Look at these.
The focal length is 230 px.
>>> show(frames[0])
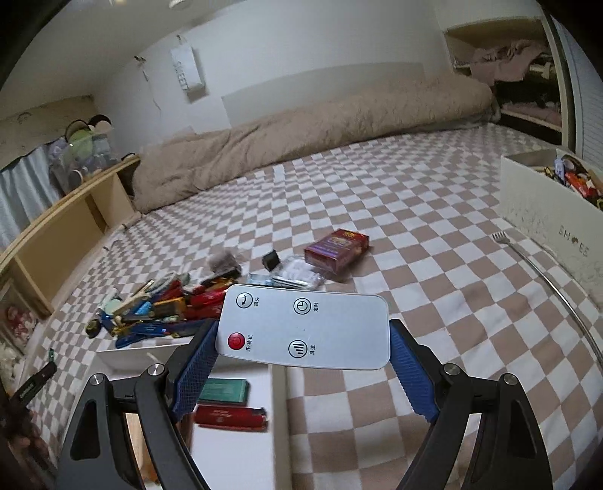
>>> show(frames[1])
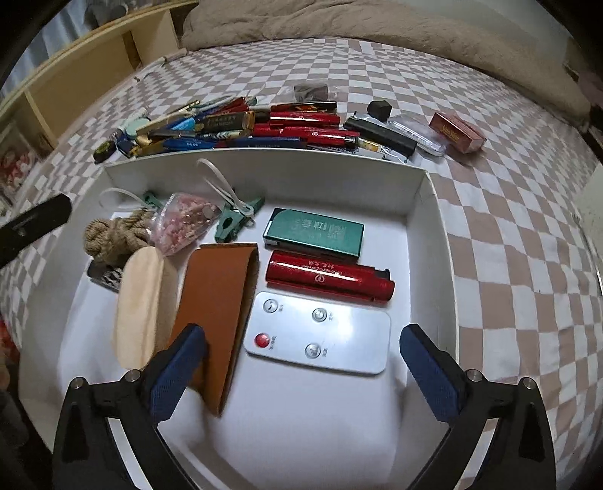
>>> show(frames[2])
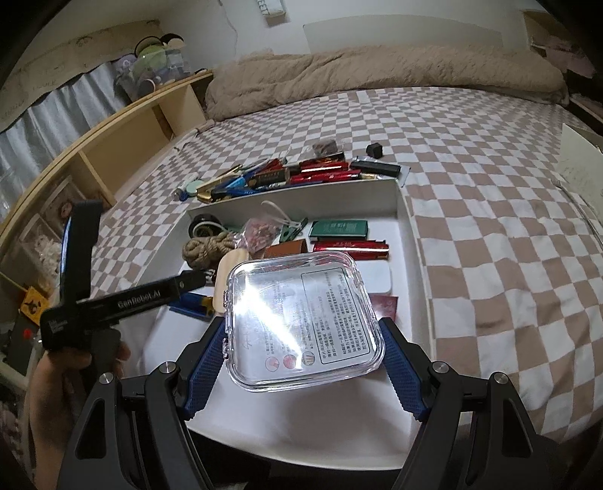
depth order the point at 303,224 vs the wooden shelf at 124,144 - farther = wooden shelf at 124,144
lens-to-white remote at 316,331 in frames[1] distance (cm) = 13
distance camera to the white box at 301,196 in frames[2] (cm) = 28
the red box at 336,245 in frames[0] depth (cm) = 32
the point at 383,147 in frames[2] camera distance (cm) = 40
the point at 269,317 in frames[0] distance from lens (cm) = 11
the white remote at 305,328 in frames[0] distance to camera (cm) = 10
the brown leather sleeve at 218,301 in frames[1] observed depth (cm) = 13
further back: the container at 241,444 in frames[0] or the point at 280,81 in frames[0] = point at 280,81 in frames[0]
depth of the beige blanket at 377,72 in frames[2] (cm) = 71
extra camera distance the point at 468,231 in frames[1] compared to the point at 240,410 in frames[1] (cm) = 5
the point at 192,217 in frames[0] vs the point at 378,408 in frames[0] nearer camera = point at 378,408 in frames[0]
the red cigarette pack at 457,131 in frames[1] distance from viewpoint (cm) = 19
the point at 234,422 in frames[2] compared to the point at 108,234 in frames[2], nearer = point at 234,422 in frames[2]
